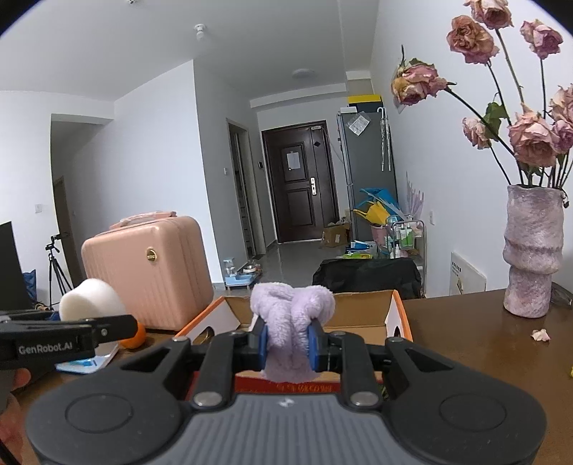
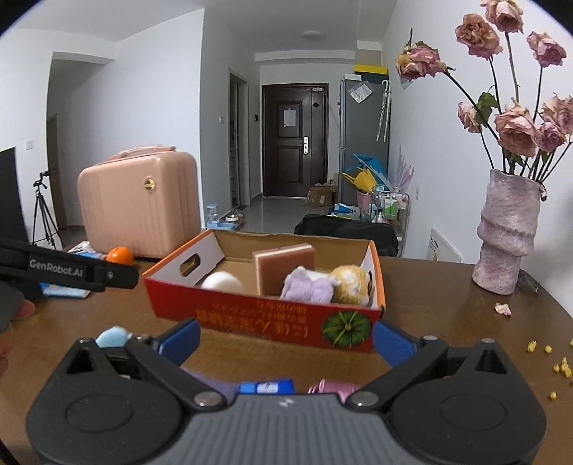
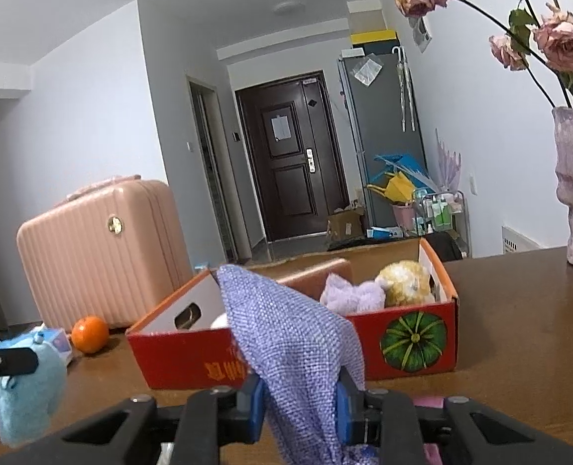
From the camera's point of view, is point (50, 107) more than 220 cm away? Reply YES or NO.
YES.

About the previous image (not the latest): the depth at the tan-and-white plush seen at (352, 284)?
Roughly 31.5 cm.

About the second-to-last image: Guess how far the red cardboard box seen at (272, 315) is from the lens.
Roughly 31.2 cm.

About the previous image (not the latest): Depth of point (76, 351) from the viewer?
Roughly 6.4 cm.

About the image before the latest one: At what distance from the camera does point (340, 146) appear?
Roughly 275.2 cm.

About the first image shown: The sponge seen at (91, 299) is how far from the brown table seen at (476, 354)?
Roughly 46.8 cm.

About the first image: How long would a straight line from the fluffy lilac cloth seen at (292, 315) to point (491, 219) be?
Roughly 104.2 cm.

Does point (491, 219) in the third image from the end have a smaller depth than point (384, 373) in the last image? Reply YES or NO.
NO.

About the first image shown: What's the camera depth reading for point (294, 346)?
Roughly 11.8 cm.

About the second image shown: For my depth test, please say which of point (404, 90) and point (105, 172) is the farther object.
Point (404, 90).

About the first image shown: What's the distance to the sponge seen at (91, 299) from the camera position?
Roughly 15.7 cm.

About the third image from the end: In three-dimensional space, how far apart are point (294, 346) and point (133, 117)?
Roughly 359.2 cm.

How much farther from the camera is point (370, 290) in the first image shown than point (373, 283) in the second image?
79.2 cm.

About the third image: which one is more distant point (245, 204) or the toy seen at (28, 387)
Point (245, 204).

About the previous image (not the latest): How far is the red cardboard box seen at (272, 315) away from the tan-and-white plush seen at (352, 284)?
Roughly 10.3 cm.

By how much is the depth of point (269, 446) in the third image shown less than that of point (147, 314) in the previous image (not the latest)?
12.9 cm.

